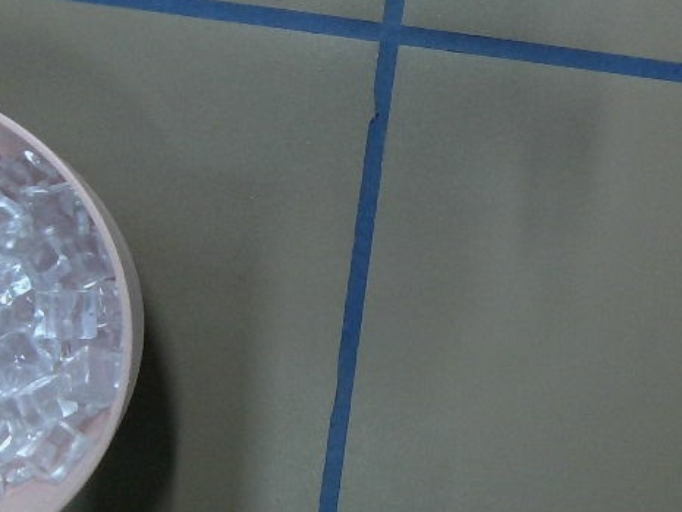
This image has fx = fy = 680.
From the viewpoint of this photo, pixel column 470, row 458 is 14.4 inches away.
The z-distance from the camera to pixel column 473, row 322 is 14.4 inches.
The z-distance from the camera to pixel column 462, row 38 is 14.3 inches.
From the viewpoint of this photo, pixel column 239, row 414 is 14.6 inches away.
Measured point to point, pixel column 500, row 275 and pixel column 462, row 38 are 5.0 inches apart.
